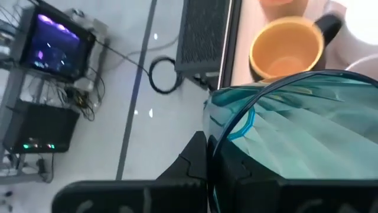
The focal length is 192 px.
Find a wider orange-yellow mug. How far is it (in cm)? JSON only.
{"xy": [286, 48], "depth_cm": 26.7}
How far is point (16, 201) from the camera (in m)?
2.33
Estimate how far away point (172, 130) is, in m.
1.51
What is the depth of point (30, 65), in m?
1.56
